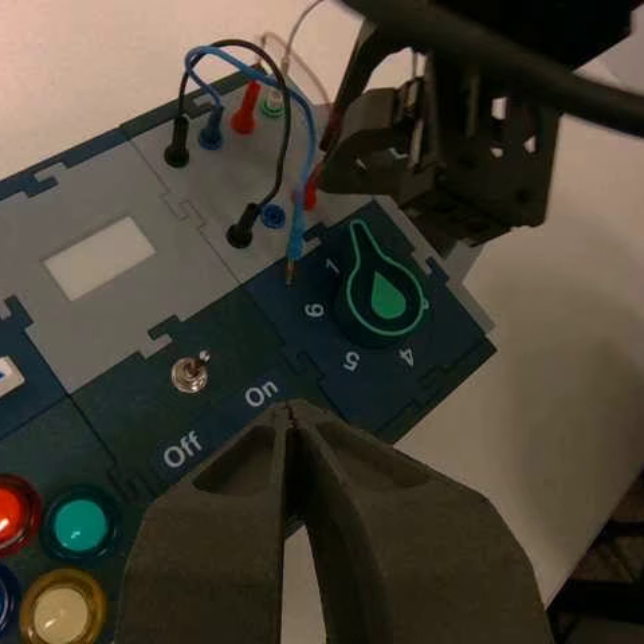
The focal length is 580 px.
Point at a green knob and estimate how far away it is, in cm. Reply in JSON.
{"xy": [381, 301], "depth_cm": 28.7}
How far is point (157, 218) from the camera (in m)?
0.297
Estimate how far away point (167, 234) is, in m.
0.295
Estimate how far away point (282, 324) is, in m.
0.293
